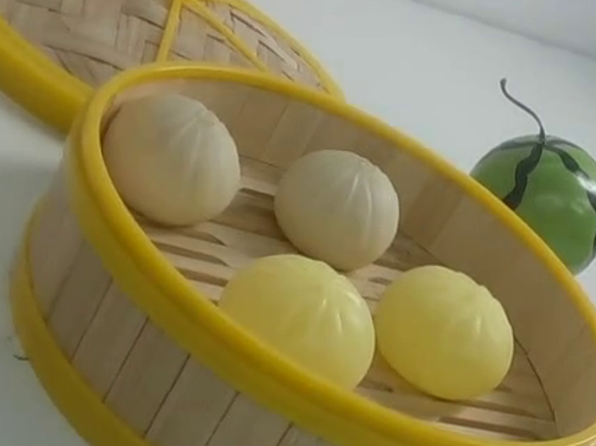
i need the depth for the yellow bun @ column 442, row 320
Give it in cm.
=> approximately 44.4 centimeters
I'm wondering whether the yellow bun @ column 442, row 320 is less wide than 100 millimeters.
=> yes
